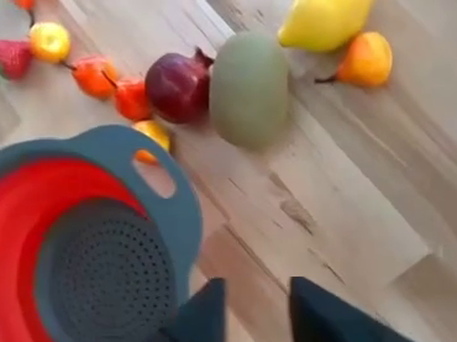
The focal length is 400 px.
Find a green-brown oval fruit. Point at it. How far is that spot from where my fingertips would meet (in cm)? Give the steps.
Where the fingertips would meet: at (264, 291), depth: about 10.9 cm
Green-brown oval fruit: at (248, 84), depth: about 24.2 cm
Ahead = object depth - fingertip depth = 24.2 - 10.9 = 13.3 cm
Right of the fingertips: about 0.4 cm
Down from the fingertips: about -10.2 cm
Straight-line distance = sqrt(ahead^2 + right^2 + down^2) = sqrt(13.3^2 + 0.4^2 + (-10.2)^2) = 16.8 cm
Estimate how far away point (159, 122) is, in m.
0.31
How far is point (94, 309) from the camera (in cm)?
32.9
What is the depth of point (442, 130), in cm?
25.3
